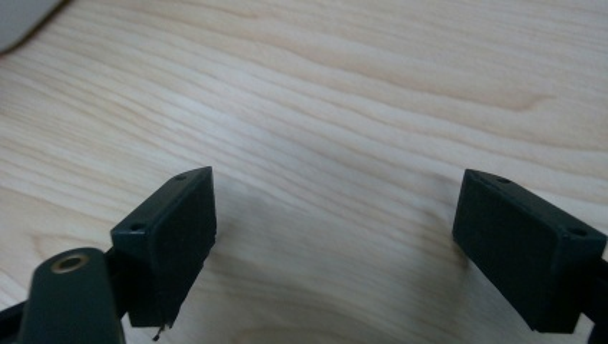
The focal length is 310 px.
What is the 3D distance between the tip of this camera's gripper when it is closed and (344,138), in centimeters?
2.4

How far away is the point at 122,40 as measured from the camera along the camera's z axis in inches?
5.89

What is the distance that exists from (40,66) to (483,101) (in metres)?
0.20

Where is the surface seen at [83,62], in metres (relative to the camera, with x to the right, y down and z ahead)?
(-0.102, -0.051, 0.144)

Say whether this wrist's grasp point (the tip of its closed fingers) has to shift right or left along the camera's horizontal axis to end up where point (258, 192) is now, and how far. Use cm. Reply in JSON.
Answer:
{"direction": "left", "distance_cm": 2.5}

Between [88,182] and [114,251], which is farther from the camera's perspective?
[88,182]

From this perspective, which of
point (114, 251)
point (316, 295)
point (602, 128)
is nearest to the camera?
point (114, 251)

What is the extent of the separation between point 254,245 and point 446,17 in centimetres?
14.2

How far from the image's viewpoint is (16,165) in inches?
4.76

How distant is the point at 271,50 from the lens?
0.14 meters

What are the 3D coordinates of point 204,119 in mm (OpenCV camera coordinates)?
(-41, -22, 129)

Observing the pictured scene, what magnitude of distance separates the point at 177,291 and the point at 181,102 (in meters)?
0.09

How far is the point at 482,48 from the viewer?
14.4cm

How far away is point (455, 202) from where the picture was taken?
11.3 centimetres

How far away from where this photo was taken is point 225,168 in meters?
0.12

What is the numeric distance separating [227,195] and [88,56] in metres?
0.10

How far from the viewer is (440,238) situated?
0.349ft

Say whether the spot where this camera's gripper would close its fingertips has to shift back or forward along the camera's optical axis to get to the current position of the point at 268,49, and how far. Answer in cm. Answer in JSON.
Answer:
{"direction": "forward", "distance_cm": 3.3}

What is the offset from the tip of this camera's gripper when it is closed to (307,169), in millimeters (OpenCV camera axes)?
(-7, -7, 6)

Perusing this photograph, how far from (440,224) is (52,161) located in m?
0.15

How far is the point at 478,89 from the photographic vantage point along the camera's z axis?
13.3cm

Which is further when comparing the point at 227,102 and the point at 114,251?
the point at 227,102

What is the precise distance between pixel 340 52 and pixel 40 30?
148 millimetres

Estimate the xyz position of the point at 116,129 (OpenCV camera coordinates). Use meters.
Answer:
(-0.077, -0.017, 0.127)

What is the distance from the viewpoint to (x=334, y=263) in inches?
4.10

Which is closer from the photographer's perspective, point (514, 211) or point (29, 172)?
point (514, 211)

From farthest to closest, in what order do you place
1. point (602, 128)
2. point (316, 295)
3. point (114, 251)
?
1. point (602, 128)
2. point (316, 295)
3. point (114, 251)
